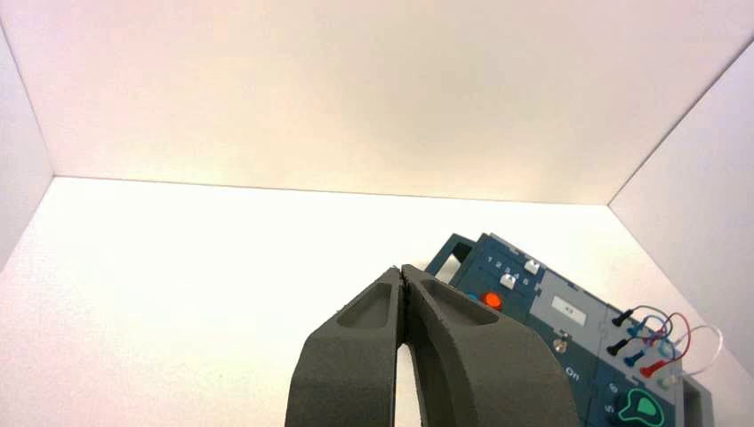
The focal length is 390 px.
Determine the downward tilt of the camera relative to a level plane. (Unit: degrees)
42
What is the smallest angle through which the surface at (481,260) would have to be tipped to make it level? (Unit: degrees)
1
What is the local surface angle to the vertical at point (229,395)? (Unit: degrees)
90
